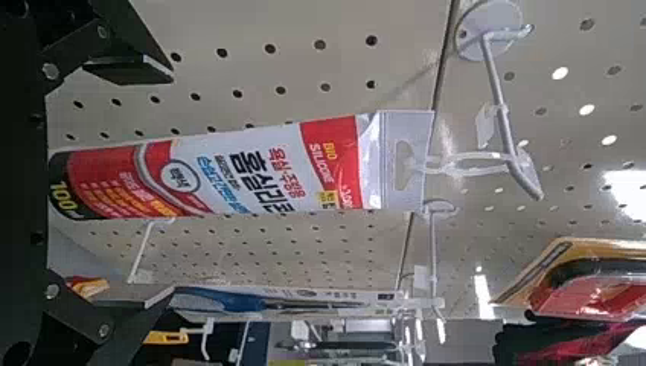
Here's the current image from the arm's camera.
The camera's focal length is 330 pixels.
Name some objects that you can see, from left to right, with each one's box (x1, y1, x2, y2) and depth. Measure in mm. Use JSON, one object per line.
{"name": "red yellow packaged item", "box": [49, 111, 434, 220], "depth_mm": 124}
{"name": "yellow tool", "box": [143, 331, 189, 345], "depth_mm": 439}
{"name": "white metal display hook", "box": [417, 0, 544, 200], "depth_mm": 173}
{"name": "white metal display hook", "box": [424, 200, 457, 322], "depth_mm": 309}
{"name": "red yellow packaged item", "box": [492, 238, 646, 322], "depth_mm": 213}

